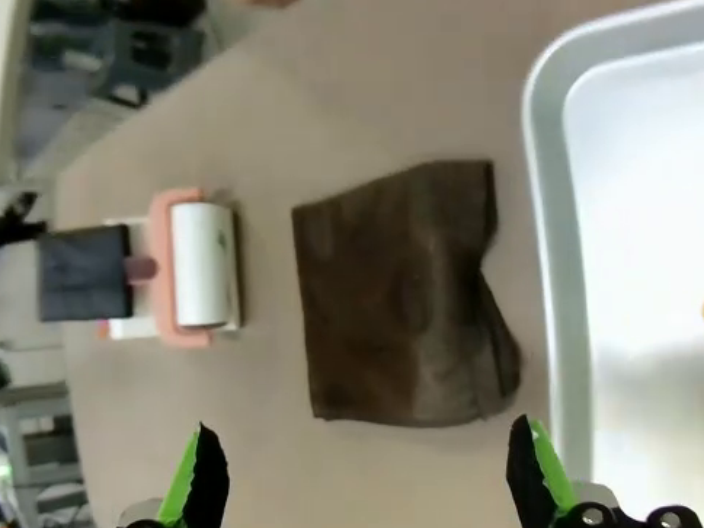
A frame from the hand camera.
<question>Find the real distance, not the image one, between the spot at pixel [698, 313] and the spot at pixel [458, 474]. Tell me briefly.</question>
<answer>Roughly 18.2 centimeters in a straight line.</answer>
<question>From where the camera stands, is the spot at pixel [698, 313] or the spot at pixel [492, 285] closer? Tell me briefly.</question>
<answer>The spot at pixel [698, 313] is closer to the camera.</answer>
<question>What distance separates the spot at pixel [444, 463] from the camera? Tell me briefly.</question>
<answer>Depth: 33.2 centimeters.</answer>
